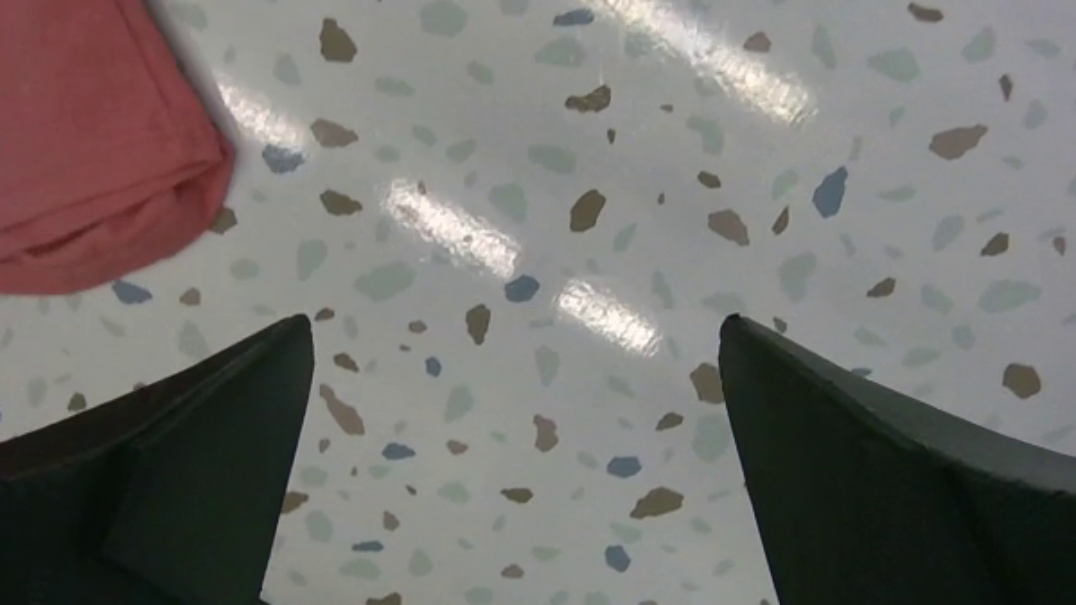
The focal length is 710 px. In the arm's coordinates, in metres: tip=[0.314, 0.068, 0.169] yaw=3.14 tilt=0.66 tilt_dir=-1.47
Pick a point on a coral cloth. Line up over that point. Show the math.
Coral cloth: pixel (81, 160)
Spot straight below the gripper: (546, 207)
Error right in the image ≈ -0.197 m
Error up in the image ≈ 0.022 m
Image right, in the arm's axes = (cos(yaw), sin(yaw)) = (cos(3.14), sin(3.14)) = (-1.000, 0.002)
Image up, in the arm's axes = (-sin(yaw), cos(yaw)) = (-0.002, -1.000)
Move = error right × image right + error up × image up = -0.197 × (-1.000, 0.002) + 0.022 × (-0.002, -1.000) = (0.197, -0.022) m
Target = tip + move = (0.314, 0.068) + (0.197, -0.022) = (0.511, 0.046) m
Distance to move = √(0.197² + (-0.022)²) = 0.198 m
Lined up before the move (within 0.02 m)? 0.198 ≥ 0.02, so no
